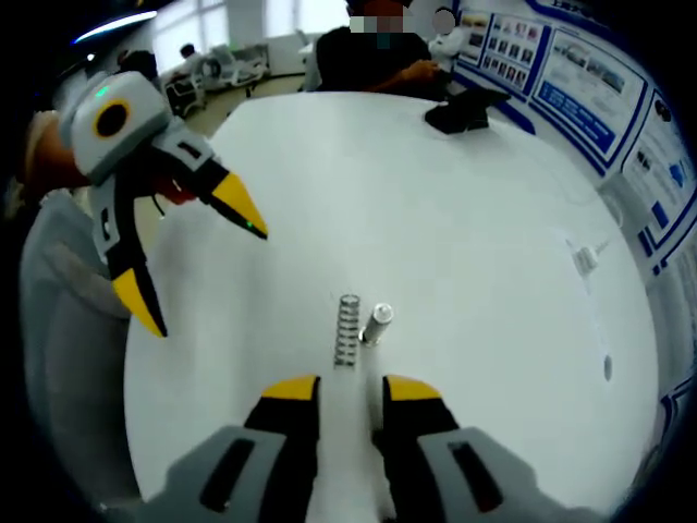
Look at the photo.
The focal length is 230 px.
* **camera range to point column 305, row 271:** 19.0cm
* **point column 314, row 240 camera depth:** 20.7cm
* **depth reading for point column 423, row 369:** 15.5cm
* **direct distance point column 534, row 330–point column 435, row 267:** 12.9cm
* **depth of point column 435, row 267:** 20.1cm
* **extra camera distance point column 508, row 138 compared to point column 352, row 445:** 29.1cm
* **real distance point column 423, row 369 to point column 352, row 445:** 7.6cm
